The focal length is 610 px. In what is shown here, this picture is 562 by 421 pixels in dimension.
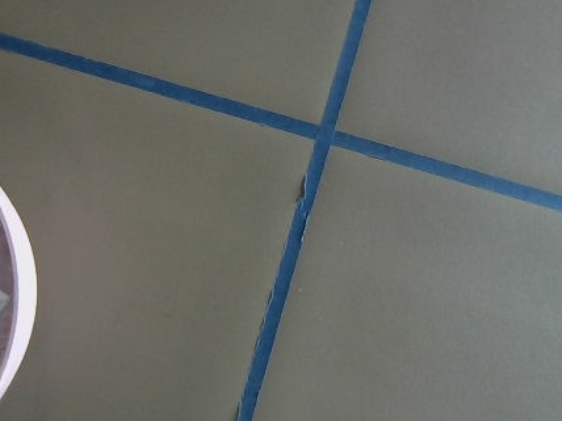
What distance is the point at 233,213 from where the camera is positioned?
0.393 m

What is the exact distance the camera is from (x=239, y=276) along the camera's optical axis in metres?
0.389

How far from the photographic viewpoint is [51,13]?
0.404 m

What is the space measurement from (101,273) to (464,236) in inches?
9.21

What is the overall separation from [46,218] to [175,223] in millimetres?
81

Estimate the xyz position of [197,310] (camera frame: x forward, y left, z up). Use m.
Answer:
(0.387, 0.053, -0.063)

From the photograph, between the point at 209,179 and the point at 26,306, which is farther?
the point at 209,179

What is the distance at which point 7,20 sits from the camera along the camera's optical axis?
403 mm

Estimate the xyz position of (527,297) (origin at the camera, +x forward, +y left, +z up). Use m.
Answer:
(0.389, -0.160, -0.056)

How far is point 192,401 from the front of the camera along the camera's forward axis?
15.03 inches

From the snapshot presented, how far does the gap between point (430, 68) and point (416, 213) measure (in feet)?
0.320

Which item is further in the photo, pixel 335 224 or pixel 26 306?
pixel 335 224

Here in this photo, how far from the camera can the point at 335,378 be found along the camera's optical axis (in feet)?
1.259

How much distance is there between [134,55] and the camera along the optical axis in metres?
0.402

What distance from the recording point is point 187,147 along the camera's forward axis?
15.61 inches

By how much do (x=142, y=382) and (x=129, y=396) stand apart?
1.2 cm

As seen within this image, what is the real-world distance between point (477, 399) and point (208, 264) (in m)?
0.193

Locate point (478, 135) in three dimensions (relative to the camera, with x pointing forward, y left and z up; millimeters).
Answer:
(398, -131, 50)

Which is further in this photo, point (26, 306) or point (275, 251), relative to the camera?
point (275, 251)

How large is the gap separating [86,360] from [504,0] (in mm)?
362

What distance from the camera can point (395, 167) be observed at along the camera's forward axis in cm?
39.6
